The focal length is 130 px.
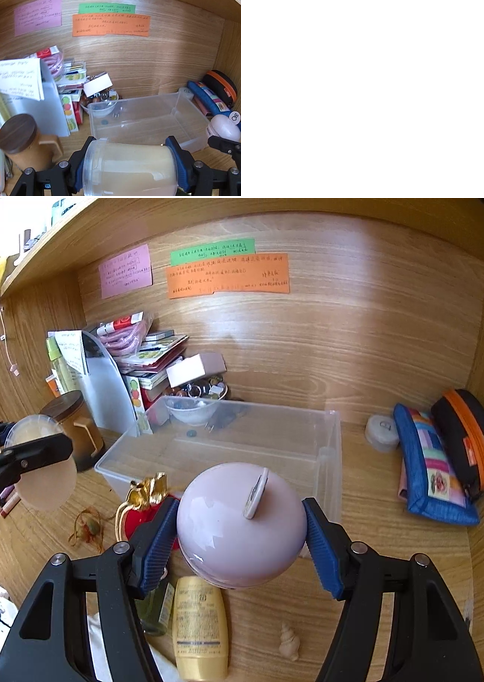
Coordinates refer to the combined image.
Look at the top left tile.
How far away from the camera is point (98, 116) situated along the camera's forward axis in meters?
0.329

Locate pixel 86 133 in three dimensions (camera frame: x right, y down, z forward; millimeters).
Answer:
(-89, 90, 318)

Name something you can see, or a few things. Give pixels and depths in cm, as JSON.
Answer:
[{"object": "brown lidded mug", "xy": [24, 144], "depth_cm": 14.8}]

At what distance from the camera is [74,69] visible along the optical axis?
0.293 metres

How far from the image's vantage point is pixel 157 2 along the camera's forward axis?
0.927ft

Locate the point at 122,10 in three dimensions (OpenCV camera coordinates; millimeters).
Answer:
(1, -229, 287)

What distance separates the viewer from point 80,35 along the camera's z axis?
0.304m

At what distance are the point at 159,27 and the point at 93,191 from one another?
39.9 cm

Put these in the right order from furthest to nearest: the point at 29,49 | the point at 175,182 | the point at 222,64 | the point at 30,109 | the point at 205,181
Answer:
the point at 222,64
the point at 29,49
the point at 30,109
the point at 175,182
the point at 205,181

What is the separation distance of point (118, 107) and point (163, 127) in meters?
0.136

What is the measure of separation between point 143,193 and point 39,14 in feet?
1.310

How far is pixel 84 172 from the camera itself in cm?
7.3

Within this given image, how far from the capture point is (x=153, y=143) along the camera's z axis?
29.8 centimetres

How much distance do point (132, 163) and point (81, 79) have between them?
0.230m

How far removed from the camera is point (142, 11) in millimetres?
296

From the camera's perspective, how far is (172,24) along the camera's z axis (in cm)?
33.0

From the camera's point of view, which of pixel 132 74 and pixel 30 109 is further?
pixel 132 74

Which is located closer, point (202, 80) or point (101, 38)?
point (101, 38)
